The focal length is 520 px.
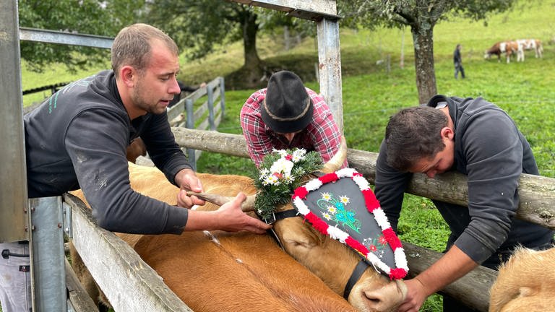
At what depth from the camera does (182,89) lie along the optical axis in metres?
13.9

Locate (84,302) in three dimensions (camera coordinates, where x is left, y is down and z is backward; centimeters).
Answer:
(122, 92, -326)

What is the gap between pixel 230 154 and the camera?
221 inches

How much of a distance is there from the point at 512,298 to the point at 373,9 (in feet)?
22.8

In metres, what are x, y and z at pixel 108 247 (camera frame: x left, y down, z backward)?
(0.75, 0.41, -2.30)

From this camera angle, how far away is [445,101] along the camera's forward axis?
310 centimetres

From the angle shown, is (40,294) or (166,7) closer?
(40,294)

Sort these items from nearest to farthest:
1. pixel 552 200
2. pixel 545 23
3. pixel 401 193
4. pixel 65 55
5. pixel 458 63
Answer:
1. pixel 552 200
2. pixel 401 193
3. pixel 65 55
4. pixel 458 63
5. pixel 545 23

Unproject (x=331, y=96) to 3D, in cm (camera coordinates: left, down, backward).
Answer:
(-48, -53, -460)

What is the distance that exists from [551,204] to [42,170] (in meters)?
2.62

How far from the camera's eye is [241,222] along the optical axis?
104 inches

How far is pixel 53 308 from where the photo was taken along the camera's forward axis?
9.96ft

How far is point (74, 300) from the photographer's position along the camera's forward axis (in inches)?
127

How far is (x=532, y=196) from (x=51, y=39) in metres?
7.04

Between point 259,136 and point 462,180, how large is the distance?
1.66 m

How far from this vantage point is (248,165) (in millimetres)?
9344

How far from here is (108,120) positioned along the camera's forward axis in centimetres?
244

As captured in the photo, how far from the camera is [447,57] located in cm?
2975

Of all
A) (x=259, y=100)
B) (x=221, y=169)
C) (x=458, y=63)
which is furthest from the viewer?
(x=458, y=63)

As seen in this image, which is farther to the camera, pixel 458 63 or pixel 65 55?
pixel 458 63

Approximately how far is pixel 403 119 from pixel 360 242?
2.30 ft

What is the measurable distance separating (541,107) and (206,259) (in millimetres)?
12563

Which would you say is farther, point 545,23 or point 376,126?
point 545,23
